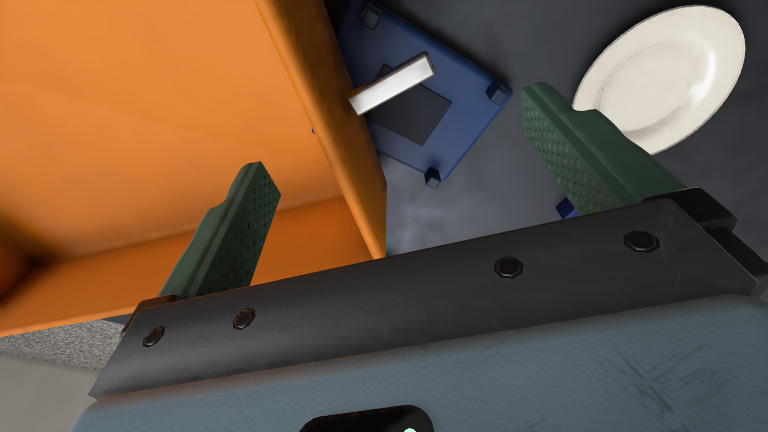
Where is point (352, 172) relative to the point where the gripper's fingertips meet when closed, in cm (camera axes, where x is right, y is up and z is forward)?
(-1.9, -0.7, 3.6)

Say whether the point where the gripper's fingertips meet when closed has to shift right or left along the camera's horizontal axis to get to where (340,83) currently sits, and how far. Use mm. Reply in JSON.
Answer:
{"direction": "left", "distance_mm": 27}

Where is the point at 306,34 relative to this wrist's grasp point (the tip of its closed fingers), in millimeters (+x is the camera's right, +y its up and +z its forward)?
(-37, 52, 7)

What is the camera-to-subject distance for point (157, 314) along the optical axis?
76 mm

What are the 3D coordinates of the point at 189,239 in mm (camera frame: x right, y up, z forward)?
(-172, -21, 307)

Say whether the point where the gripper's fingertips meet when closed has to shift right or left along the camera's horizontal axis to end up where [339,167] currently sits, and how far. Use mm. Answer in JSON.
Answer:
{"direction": "left", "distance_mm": 24}

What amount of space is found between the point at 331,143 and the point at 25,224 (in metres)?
0.345

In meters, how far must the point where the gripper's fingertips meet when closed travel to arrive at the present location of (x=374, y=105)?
0.057

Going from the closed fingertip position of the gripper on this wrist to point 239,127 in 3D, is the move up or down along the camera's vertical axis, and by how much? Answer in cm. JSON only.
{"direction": "up", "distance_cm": 3.4}

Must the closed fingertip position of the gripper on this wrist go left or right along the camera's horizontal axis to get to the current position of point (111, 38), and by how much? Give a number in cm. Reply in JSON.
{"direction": "left", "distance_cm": 17.0}

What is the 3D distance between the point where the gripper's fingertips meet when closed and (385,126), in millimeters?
113

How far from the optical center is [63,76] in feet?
0.756

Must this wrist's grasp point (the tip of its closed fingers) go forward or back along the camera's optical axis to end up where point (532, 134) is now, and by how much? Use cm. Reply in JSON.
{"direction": "back", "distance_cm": 1.9}

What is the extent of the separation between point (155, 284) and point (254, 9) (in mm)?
214

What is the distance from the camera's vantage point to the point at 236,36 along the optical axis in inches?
8.37

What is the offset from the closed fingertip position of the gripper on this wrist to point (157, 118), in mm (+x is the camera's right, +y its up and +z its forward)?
(-164, 40, 99)

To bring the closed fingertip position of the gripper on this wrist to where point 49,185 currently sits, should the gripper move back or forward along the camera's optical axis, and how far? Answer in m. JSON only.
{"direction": "forward", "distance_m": 0.140}

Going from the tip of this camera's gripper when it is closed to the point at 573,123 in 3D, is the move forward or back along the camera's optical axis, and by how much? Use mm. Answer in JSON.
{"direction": "back", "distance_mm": 45}

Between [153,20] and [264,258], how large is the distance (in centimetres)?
16.4

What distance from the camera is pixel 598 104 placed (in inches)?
10.07
